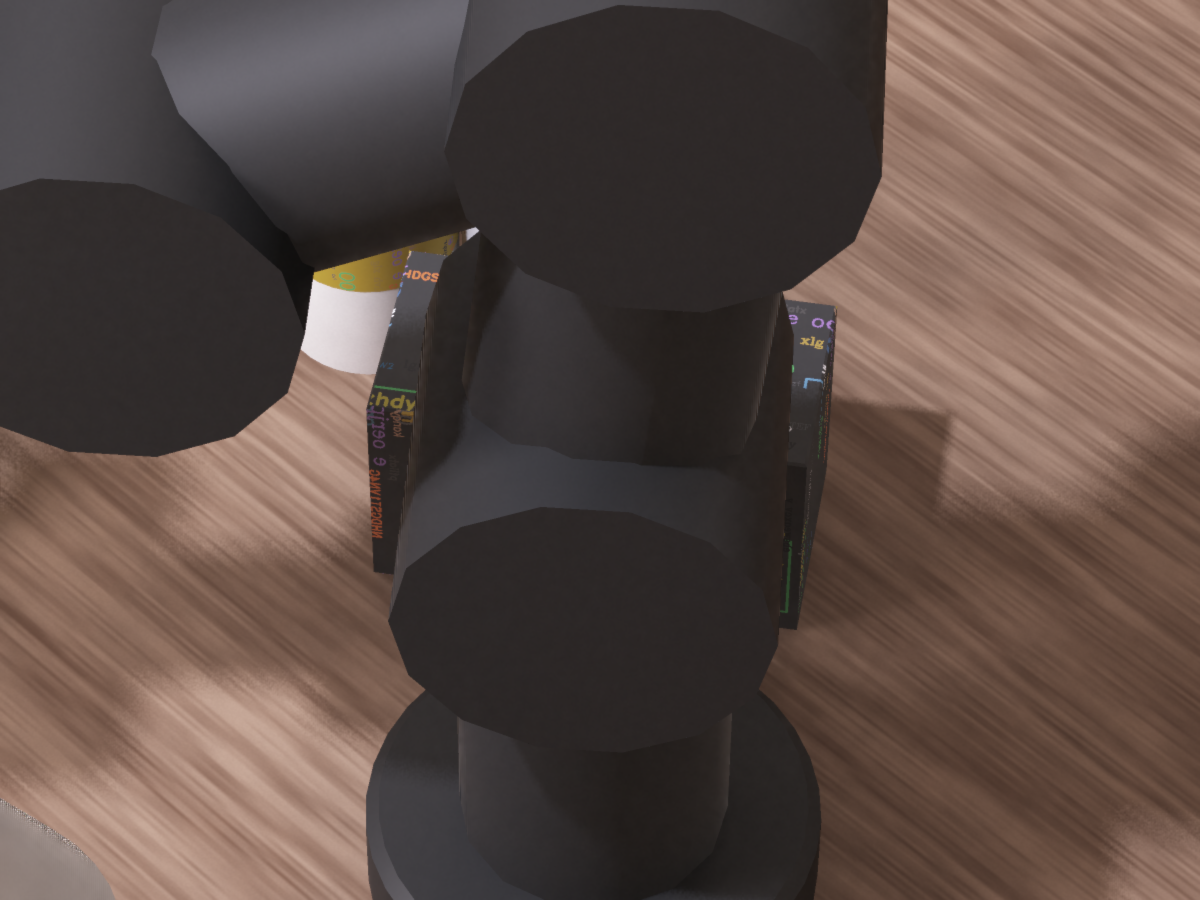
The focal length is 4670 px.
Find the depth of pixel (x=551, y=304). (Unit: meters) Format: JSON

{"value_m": 1.19}

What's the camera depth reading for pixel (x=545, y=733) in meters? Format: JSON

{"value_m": 1.29}

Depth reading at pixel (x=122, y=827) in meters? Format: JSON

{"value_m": 1.44}

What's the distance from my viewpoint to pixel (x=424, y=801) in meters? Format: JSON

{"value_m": 1.40}

